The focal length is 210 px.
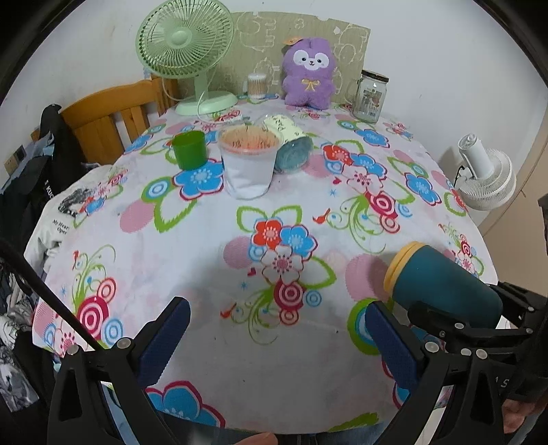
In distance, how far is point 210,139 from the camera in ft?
1.132

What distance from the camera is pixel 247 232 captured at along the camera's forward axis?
0.737 ft

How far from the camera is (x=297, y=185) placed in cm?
27.3

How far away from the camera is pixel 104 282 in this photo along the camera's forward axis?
173mm

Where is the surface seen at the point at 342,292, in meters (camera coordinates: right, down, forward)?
(0.063, 0.051, 0.188)

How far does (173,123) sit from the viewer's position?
1.312ft

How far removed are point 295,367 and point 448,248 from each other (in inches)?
10.23

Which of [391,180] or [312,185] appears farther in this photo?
[391,180]

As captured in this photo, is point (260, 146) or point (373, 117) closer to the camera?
point (260, 146)

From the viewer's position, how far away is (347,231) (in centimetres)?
23.2

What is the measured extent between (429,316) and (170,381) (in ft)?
0.674

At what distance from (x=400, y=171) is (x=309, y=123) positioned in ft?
0.713

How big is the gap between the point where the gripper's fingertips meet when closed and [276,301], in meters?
0.055

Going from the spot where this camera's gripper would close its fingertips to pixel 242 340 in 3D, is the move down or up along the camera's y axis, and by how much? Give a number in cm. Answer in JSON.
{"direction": "down", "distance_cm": 4.9}

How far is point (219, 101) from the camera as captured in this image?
434 mm

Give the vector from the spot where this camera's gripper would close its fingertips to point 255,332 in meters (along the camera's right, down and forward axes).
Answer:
(-0.017, 0.043, 0.033)

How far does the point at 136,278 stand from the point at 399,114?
80.6 cm

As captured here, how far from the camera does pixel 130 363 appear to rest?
0.055 metres

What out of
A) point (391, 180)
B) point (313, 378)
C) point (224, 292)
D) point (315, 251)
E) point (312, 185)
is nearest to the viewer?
point (313, 378)

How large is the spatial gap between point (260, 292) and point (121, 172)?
0.329 metres

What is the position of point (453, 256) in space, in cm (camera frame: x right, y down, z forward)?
(25.0, 2.5, 21.7)

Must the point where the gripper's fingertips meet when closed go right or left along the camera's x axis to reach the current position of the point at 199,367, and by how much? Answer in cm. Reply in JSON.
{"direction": "left", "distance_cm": 6.2}

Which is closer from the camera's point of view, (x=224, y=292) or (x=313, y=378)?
(x=313, y=378)

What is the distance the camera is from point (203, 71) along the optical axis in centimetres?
33.8

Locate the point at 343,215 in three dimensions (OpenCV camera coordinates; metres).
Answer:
(0.083, -0.028, 0.247)

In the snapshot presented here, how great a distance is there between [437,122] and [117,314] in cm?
96.9

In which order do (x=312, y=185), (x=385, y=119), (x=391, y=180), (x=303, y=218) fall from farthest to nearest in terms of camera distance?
1. (x=385, y=119)
2. (x=391, y=180)
3. (x=312, y=185)
4. (x=303, y=218)
